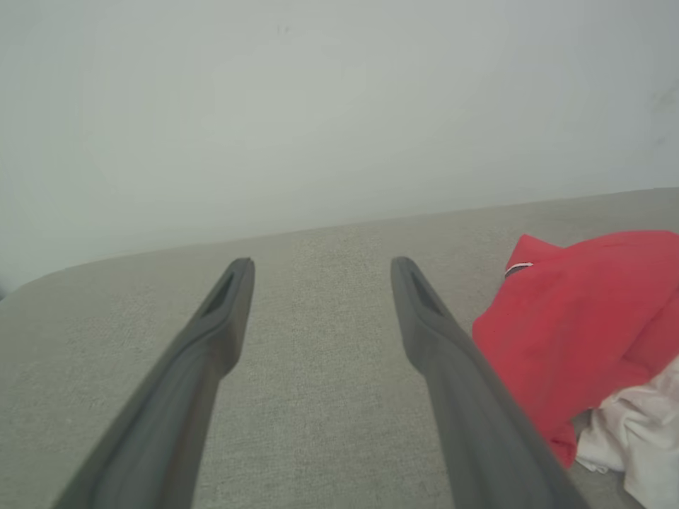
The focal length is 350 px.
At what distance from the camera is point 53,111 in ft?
1.693

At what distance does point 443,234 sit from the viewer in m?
0.437

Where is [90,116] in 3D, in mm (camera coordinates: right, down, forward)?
(-399, -220, 529)

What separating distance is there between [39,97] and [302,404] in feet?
2.022

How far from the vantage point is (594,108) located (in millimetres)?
638

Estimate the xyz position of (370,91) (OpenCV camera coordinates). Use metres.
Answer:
(0.050, -0.273, 0.569)

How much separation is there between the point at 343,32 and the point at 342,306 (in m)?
0.436

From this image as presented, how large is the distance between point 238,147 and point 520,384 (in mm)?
546

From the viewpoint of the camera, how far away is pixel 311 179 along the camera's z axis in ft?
2.074

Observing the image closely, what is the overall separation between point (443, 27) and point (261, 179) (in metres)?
0.390

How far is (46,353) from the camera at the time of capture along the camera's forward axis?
1.011 ft

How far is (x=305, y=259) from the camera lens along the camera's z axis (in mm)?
409

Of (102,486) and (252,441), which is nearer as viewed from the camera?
(102,486)

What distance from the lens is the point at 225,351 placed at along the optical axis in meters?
0.081

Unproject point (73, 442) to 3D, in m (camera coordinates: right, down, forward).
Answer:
(-0.184, 0.130, 0.232)

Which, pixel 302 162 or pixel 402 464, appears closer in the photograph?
pixel 402 464

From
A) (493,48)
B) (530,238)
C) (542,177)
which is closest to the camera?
(530,238)

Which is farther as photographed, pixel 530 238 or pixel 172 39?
pixel 172 39

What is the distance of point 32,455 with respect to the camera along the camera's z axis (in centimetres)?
22.5

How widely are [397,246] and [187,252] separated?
275 millimetres

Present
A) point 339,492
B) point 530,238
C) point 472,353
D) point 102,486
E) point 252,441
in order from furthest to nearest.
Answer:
point 530,238 > point 252,441 > point 339,492 > point 472,353 > point 102,486

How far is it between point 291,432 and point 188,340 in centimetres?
18.4

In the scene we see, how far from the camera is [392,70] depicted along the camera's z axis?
55.7 cm
